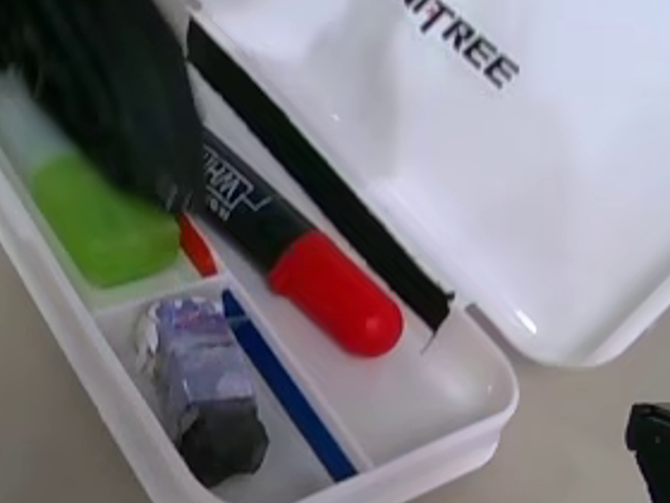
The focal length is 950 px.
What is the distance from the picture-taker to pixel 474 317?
223 mm

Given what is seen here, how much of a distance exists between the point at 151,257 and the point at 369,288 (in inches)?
1.98

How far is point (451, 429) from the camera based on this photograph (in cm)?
21.1

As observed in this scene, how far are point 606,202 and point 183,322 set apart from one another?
0.093m

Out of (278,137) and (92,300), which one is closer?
(92,300)

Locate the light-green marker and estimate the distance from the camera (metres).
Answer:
[94,223], 0.211 metres

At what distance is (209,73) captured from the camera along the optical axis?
0.908ft

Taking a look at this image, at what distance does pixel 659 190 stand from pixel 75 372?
0.126 meters

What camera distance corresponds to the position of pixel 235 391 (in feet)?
0.611

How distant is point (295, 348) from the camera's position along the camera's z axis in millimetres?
217

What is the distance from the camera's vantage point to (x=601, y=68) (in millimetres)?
213

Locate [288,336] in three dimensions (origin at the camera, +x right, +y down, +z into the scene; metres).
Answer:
(-0.011, 0.020, 0.219)

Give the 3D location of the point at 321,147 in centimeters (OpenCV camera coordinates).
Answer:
(-0.4, -2.7, 25.0)

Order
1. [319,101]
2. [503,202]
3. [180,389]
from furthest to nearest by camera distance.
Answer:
[319,101] → [503,202] → [180,389]

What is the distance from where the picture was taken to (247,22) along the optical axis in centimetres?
27.5

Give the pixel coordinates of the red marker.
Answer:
[333, 293]

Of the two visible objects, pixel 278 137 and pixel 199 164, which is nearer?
pixel 199 164

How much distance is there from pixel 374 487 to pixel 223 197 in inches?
3.31

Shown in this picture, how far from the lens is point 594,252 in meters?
0.207
